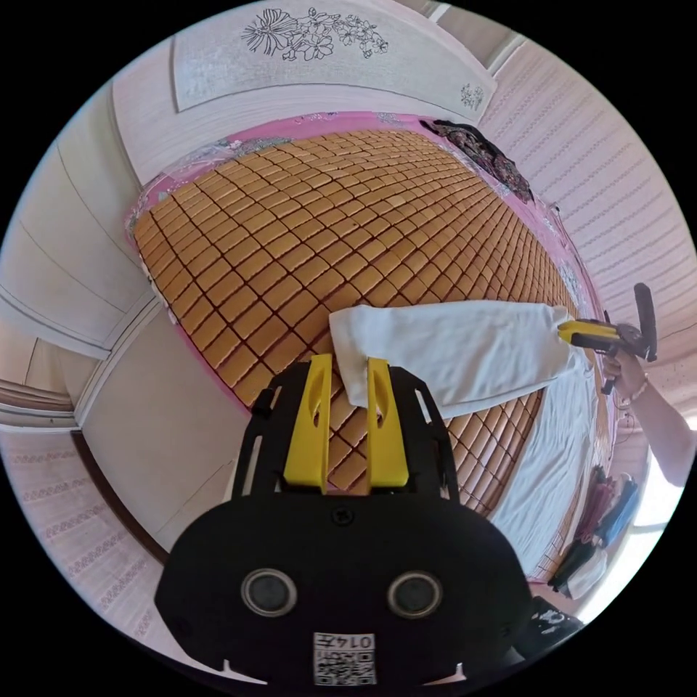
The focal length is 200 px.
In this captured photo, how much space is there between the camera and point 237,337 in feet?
0.57

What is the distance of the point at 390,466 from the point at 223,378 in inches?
6.56

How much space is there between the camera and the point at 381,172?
27.7cm

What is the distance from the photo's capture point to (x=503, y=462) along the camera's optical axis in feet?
0.71

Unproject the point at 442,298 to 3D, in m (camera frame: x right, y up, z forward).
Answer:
(0.118, 0.072, 0.239)

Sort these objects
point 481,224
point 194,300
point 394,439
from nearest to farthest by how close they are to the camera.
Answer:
point 394,439 → point 194,300 → point 481,224

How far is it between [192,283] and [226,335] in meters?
0.08

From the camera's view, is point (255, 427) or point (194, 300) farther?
point (194, 300)

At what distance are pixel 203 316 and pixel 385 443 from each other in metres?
0.20

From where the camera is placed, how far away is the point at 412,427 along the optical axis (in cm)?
7.7

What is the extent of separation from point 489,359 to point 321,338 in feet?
0.71

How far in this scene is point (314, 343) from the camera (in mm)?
190

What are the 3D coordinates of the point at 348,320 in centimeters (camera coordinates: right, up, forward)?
(-0.2, 3.3, 19.3)

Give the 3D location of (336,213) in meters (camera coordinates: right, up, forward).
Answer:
(-0.018, 0.185, 0.230)

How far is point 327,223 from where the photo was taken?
22.3cm

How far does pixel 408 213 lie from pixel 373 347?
231mm

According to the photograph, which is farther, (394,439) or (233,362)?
(233,362)

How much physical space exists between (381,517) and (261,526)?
3.3cm

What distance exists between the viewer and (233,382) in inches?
6.58

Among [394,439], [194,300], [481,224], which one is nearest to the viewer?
[394,439]

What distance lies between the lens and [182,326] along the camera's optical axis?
0.544 ft

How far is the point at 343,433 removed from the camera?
0.18 m
